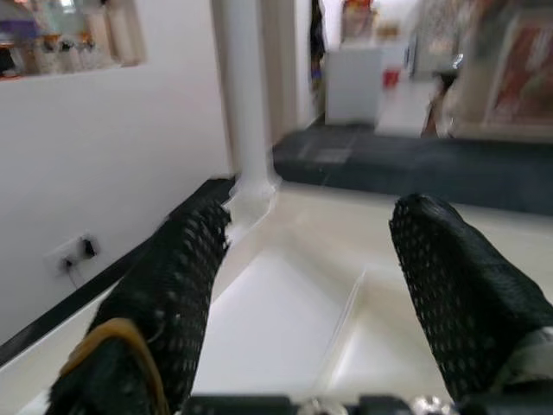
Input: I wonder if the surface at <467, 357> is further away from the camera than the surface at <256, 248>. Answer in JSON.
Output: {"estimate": false}
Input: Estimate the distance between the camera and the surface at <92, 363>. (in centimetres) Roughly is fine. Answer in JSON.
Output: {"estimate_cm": 6}
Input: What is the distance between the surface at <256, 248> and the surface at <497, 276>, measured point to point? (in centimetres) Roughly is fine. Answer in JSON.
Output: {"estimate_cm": 25}
